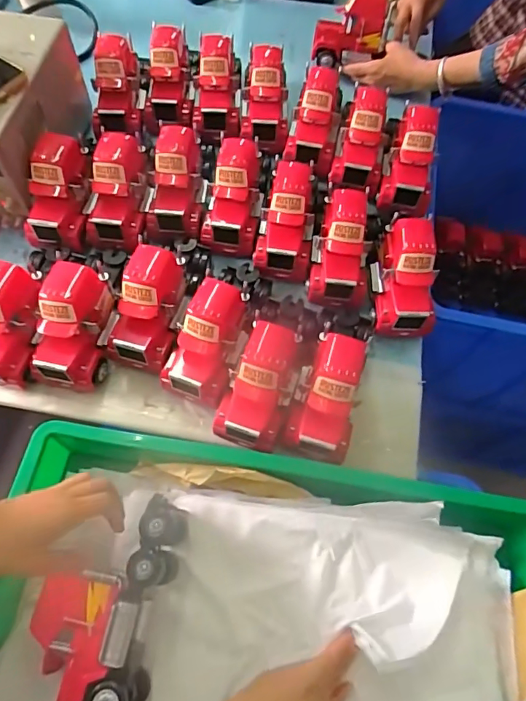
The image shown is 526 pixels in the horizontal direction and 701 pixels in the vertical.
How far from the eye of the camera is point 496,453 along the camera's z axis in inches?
46.14

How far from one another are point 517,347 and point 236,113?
0.582 meters

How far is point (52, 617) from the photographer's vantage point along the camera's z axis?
0.429m

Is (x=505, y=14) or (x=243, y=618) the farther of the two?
(x=505, y=14)

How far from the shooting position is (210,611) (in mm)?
490

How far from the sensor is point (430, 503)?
1.630 feet

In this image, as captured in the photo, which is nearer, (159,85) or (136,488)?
(136,488)

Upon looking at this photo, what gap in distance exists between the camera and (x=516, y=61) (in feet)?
2.261

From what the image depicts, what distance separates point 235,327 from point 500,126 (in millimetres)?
753

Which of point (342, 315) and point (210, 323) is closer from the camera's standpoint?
point (210, 323)

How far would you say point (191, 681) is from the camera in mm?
462

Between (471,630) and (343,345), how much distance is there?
32.6cm

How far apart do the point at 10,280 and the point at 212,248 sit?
25.8 centimetres

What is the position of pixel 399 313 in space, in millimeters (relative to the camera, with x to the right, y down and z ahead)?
(169, -46, 581)

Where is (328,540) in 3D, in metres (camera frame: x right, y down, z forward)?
(0.071, 0.205, 0.507)

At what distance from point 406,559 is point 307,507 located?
116 mm

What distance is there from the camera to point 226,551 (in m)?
0.507

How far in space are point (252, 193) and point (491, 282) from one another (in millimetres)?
711

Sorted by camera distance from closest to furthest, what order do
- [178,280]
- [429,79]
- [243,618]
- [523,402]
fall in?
[243,618] < [178,280] < [429,79] < [523,402]

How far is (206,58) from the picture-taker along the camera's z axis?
27.87 inches

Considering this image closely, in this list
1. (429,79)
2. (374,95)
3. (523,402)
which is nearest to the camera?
(374,95)

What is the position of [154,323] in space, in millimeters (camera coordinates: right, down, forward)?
(-128, -31, 552)

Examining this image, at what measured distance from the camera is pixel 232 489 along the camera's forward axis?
1.702 ft
